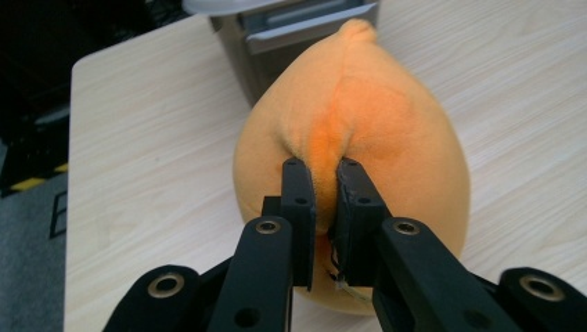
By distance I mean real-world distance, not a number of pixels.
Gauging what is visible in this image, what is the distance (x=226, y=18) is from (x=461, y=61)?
0.831 ft

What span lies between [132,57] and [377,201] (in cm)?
48.7

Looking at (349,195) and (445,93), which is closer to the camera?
(349,195)

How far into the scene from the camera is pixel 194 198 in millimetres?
268

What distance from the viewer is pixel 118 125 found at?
35.1cm

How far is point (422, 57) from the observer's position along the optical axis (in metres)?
0.34

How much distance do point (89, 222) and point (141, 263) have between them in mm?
77

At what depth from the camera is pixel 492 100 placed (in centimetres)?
28.1

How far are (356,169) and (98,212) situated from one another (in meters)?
0.27

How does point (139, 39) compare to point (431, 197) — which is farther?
point (139, 39)

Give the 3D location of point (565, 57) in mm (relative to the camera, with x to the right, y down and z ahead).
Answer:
(274, -110, 301)

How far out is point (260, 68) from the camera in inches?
10.08

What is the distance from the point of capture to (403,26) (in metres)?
0.38

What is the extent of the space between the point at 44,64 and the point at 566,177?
6.027 feet

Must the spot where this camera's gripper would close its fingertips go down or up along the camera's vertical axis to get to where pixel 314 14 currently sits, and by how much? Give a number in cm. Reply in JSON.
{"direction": "up", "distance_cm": 11.6}

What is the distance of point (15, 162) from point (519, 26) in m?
1.78

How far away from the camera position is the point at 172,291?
5.7 cm

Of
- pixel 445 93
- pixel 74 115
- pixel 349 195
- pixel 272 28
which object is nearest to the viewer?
pixel 349 195

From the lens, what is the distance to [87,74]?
43.9cm

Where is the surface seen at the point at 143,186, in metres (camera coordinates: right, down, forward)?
(-0.144, 0.019, 0.286)

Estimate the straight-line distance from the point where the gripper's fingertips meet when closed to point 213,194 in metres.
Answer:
0.17

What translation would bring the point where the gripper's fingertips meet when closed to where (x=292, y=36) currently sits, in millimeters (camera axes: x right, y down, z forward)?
(-10, -99, 98)

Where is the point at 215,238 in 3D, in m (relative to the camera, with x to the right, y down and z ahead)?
(-0.063, 0.058, 0.240)

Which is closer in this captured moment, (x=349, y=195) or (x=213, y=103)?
(x=349, y=195)

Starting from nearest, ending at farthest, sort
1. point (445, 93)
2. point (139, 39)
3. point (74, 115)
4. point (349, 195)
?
point (349, 195) → point (445, 93) → point (74, 115) → point (139, 39)

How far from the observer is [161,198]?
0.898 feet

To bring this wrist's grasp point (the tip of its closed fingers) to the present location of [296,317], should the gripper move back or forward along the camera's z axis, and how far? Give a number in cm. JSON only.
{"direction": "forward", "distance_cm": 8.2}
